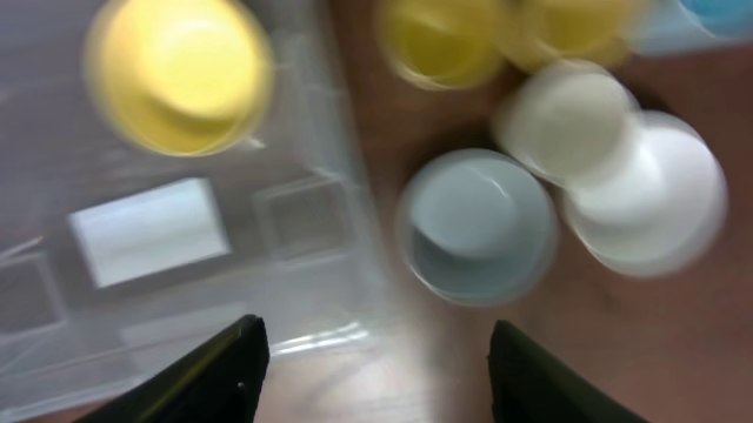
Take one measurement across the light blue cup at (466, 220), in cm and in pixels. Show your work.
True size ≈ 15.1 cm
Edge pixels: (413, 181), (540, 276)
Size in pixels = sqrt((540 - 413)^2 + (276 - 181)^2) = 159 px
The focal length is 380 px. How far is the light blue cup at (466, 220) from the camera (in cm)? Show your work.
Depth = focal length * true size / size in pixels = 380 * 15.1 / 159 = 36.1 cm
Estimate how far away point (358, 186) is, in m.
0.342
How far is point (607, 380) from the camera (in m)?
0.378
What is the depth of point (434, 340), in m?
0.367
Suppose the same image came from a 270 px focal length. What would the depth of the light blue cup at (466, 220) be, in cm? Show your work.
Depth = focal length * true size / size in pixels = 270 * 15.1 / 159 = 25.6 cm
